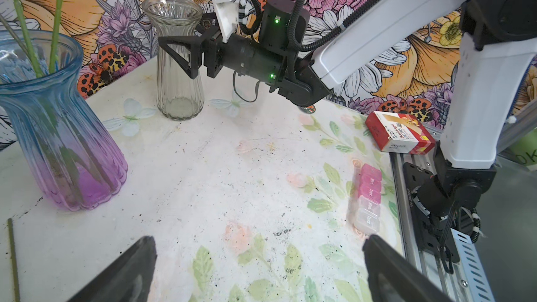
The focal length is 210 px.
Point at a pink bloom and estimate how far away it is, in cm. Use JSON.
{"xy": [237, 235], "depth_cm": 34.5}
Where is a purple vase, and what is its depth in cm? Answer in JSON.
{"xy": [72, 153], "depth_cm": 26.9}
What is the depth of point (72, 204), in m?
0.31
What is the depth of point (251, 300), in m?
0.29
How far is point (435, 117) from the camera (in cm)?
66.0
